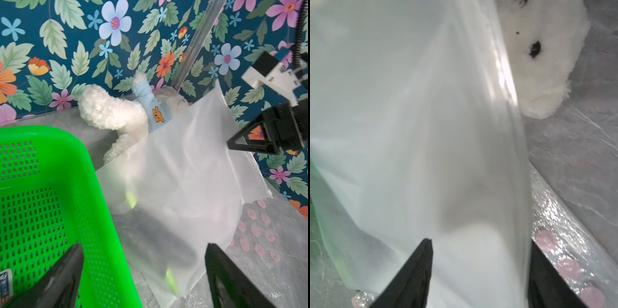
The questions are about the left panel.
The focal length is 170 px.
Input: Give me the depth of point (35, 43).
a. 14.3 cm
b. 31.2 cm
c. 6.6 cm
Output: b
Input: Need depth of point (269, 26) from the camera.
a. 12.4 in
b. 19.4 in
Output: b
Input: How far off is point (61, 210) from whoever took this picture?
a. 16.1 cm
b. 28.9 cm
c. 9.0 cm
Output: b
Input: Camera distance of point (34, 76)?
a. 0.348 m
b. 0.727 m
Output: a
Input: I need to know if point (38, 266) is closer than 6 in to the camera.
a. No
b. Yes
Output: a
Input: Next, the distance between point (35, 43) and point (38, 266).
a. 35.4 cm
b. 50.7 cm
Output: a
